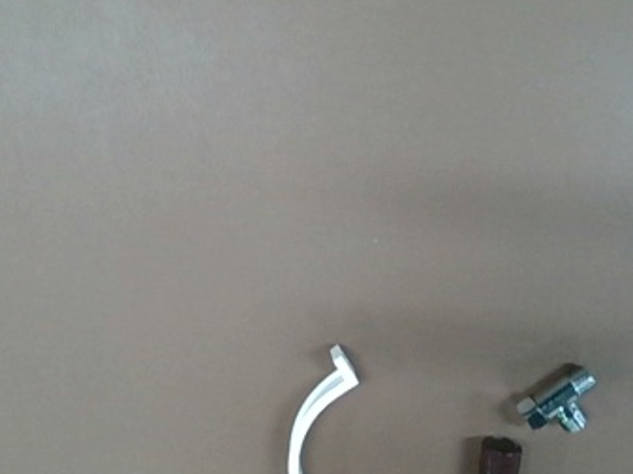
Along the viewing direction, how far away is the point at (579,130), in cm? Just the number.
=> 51.9
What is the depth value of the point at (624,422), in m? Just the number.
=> 0.553
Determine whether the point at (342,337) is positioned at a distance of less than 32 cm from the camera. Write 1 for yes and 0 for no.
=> 0
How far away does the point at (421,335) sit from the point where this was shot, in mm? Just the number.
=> 542
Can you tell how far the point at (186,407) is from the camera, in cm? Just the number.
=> 55.1
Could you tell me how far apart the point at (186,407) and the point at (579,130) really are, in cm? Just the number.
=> 35.1
